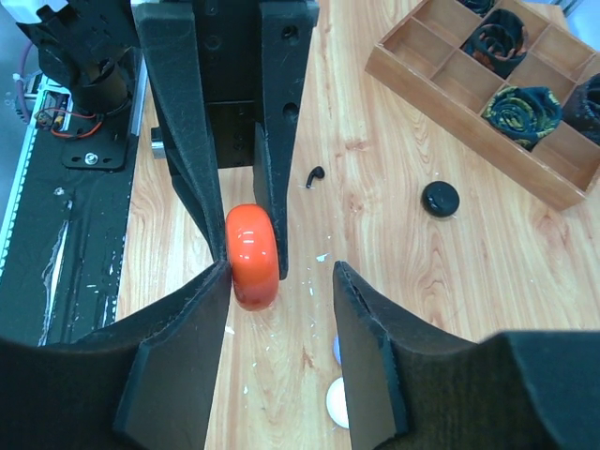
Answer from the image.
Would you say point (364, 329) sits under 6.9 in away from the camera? Yep.
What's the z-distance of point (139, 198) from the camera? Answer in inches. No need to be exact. 17 in.
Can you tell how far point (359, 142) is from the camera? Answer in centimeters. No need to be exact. 50 cm.
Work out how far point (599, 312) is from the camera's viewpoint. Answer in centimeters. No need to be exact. 46 cm.
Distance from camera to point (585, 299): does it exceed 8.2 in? Yep.
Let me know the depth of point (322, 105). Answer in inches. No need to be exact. 20 in.
